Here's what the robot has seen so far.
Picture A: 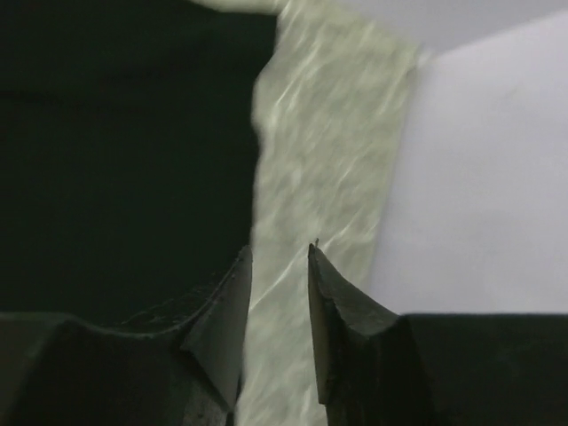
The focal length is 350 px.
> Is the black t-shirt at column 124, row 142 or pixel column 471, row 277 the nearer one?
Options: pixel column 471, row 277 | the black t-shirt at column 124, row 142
the black t-shirt at column 124, row 142
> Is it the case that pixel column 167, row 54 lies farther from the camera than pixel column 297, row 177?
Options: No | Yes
No
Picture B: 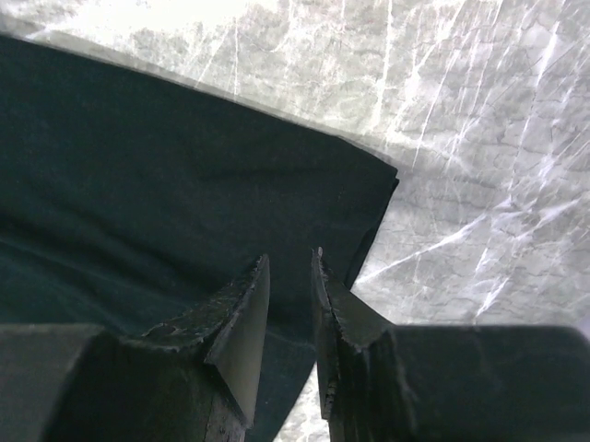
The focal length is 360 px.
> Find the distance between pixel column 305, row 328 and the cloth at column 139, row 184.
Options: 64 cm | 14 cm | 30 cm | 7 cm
14 cm
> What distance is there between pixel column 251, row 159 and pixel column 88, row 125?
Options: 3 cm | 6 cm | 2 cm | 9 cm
9 cm
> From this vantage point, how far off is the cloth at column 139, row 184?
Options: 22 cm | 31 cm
22 cm
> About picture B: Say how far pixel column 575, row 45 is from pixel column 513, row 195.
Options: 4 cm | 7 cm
7 cm
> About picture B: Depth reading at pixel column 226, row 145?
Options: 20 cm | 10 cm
20 cm
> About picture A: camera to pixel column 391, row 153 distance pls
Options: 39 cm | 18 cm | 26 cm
39 cm
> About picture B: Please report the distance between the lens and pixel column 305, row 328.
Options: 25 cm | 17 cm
25 cm
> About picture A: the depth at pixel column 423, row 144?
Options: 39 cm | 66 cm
39 cm
